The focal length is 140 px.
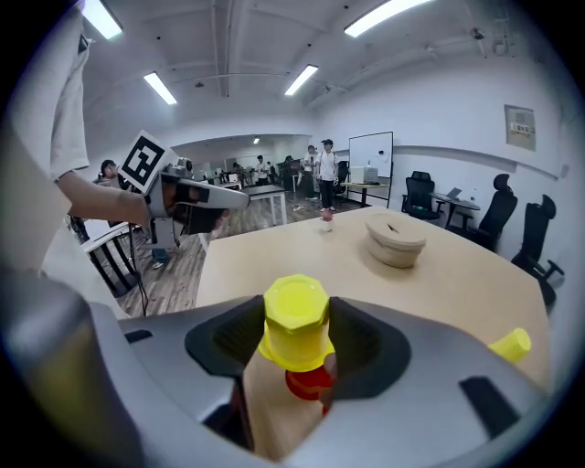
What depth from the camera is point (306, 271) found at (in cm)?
34.7

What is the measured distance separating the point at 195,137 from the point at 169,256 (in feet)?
10.751

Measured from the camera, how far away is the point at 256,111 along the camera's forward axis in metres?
3.197

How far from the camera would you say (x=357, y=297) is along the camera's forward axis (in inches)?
10.28

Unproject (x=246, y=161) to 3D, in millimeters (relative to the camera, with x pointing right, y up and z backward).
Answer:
(-1879, 2558, -4612)

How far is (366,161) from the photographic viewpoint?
263.4 centimetres

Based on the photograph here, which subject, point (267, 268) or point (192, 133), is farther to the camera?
point (192, 133)

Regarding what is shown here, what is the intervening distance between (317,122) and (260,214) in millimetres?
3641

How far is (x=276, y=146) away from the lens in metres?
4.779

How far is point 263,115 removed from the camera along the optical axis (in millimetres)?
3318

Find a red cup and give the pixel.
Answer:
(306, 384)

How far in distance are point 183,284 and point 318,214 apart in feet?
8.737

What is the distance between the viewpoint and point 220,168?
4.314 m

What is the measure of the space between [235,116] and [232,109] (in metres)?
0.240

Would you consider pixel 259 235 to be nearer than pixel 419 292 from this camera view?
No

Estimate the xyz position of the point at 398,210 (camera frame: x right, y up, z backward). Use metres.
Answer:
(2.087, 0.411, -2.473)

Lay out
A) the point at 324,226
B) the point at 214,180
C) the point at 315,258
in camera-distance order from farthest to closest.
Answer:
the point at 214,180
the point at 324,226
the point at 315,258

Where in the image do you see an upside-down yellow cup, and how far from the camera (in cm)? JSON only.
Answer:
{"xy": [295, 328], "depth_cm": 7.4}

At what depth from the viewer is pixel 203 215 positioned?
197 mm
